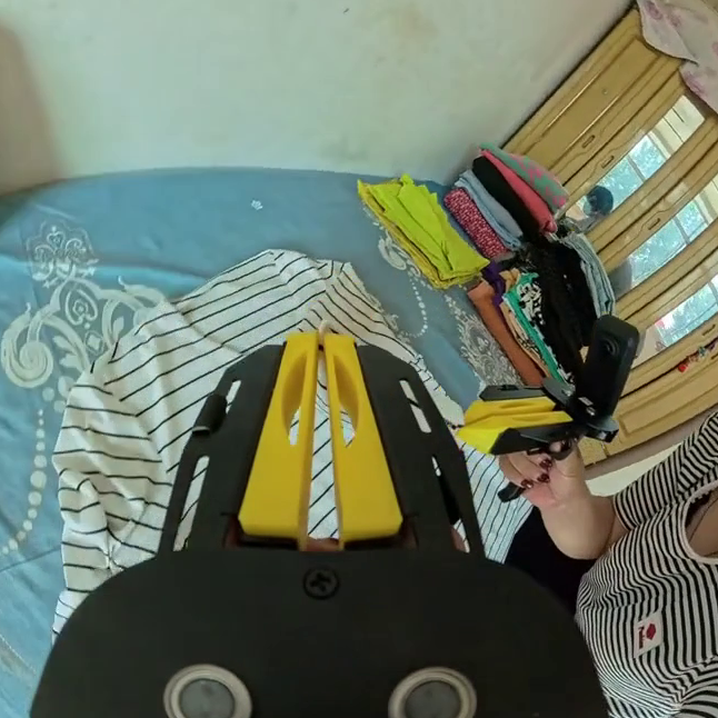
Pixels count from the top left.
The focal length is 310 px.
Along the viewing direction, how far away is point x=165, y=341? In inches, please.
Roughly 20.3 inches.
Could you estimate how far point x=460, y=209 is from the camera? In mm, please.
1740 millimetres, roughly.
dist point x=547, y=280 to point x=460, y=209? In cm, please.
It comes to 68.9 centimetres.
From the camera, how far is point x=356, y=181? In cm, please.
Around 131.3 centimetres.
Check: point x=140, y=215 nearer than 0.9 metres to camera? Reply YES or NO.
YES
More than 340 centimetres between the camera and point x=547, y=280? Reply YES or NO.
NO
